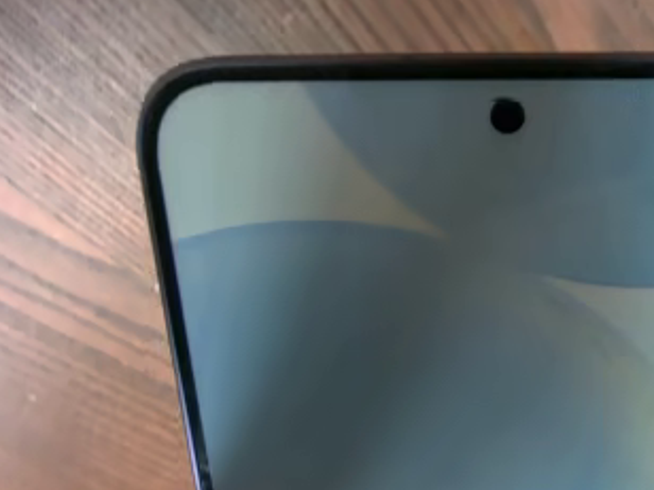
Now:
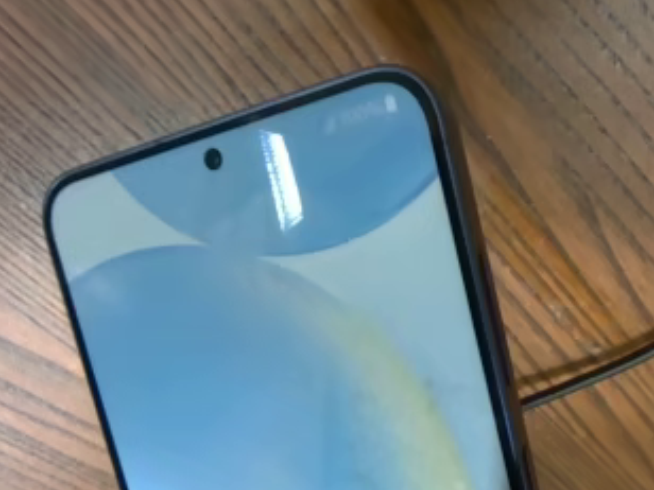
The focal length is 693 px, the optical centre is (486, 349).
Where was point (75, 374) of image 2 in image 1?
[60, 243]
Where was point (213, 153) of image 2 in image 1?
moved
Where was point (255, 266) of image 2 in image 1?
moved
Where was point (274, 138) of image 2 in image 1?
moved
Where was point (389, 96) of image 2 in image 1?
moved
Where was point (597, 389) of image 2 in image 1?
hidden
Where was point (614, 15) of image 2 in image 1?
out of view
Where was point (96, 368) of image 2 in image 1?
moved
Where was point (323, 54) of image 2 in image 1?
out of view
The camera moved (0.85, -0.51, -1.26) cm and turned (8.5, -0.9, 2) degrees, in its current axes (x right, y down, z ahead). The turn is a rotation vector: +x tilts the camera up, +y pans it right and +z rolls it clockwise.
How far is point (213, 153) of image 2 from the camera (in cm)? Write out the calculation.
Match in image 1: it moved, so can't triangulate
Depth ≈ 10.0 cm
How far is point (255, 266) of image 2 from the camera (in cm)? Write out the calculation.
Match in image 1: it moved, so can't triangulate
Depth ≈ 10.1 cm
